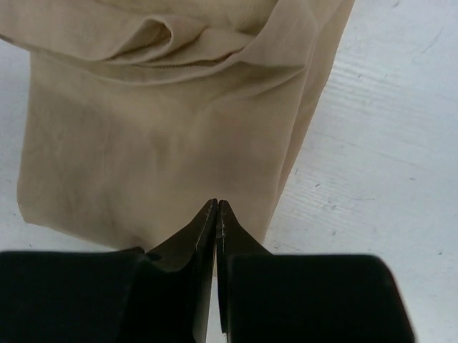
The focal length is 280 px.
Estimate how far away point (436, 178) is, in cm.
19.7
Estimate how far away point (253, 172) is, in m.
0.188
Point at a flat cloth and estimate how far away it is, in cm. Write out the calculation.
Location: (144, 158)
Edge pixels: (26, 125), (309, 125)
Size in pixels = 309 - 26 = 283 px
True size ≈ 20.9 cm
Depth = focal length × true size / size in pixels = 280 × 20.9 / 283 = 20.7 cm
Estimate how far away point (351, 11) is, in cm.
16.7
